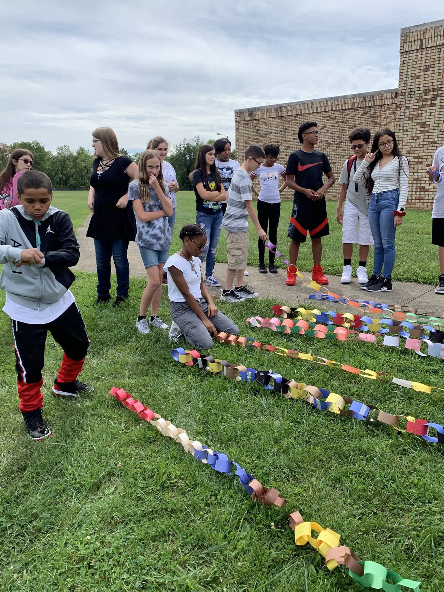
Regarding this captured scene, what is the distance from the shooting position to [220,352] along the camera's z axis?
14.0ft

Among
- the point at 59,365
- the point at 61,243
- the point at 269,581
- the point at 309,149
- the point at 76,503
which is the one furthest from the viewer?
the point at 309,149

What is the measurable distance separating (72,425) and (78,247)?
131 centimetres

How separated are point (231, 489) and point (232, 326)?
2361mm

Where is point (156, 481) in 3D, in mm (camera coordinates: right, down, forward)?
(-387, 1101, 2620)

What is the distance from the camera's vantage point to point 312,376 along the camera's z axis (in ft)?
12.1

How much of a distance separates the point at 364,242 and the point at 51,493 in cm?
537

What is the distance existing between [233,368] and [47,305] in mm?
1552

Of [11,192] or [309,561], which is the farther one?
[11,192]

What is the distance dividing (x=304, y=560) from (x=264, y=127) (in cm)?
2556

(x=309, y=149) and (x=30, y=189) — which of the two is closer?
(x=30, y=189)

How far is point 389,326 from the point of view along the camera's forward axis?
14.9ft

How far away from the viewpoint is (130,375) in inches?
158

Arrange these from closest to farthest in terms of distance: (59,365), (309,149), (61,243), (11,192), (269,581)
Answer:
(269,581) < (61,243) < (59,365) < (11,192) < (309,149)

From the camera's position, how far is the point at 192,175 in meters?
6.18

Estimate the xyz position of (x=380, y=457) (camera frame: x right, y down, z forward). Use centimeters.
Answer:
(96, 98, 268)

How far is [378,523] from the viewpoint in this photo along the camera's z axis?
221cm

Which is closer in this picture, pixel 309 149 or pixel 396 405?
pixel 396 405

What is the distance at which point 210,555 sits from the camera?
2.13 metres

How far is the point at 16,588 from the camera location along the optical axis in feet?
6.63

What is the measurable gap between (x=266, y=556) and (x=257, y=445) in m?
0.83

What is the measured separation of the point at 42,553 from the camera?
218 centimetres

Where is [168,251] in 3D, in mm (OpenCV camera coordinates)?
(-610, -504, 5079)
